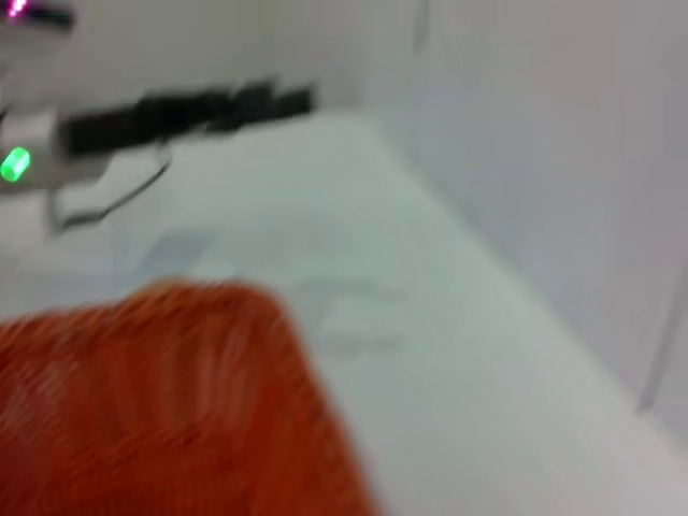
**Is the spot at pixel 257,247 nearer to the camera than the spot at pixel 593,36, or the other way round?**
spot at pixel 593,36

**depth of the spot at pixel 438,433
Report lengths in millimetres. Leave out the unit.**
416

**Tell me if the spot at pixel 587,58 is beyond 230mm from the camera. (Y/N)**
Y

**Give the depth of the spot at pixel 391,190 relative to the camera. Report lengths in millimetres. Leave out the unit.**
717

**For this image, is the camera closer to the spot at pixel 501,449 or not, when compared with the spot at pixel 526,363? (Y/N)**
Y

